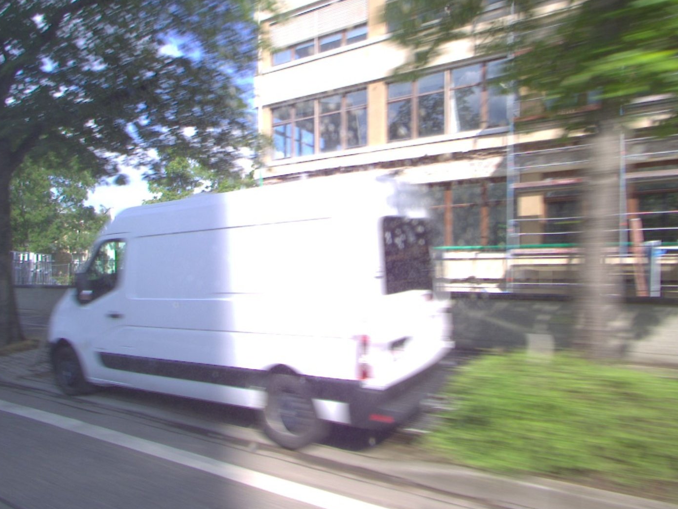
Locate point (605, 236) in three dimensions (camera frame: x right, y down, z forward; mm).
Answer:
(8427, -528, 15500)

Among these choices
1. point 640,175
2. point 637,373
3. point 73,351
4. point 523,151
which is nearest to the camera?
point 523,151

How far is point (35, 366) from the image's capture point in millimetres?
6691

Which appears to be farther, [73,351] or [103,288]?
[73,351]

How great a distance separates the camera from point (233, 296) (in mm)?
4707

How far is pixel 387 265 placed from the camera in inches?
227

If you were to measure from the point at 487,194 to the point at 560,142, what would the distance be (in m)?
15.7

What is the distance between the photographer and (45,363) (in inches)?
258

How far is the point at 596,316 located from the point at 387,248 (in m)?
3.95

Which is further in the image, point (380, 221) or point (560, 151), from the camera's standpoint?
point (380, 221)

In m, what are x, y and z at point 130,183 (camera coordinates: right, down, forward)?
(-5.60, -1.81, 12.84)

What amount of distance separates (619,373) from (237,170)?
292 inches

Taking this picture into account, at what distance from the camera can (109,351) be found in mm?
5719

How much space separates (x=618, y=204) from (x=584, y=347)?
32.2 feet

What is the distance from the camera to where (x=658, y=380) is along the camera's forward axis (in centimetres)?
655

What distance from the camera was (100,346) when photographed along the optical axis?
5797 millimetres

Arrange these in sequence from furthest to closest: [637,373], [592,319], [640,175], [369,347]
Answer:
[640,175] → [592,319] → [637,373] → [369,347]

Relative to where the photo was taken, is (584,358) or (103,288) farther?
(584,358)

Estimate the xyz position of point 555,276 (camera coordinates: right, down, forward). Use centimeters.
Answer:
(717, 70, 1613)

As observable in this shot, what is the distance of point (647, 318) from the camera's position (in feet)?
23.6

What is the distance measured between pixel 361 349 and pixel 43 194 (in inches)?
1700

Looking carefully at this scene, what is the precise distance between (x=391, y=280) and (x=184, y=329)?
2433 mm

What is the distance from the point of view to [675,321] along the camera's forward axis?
23.0 ft
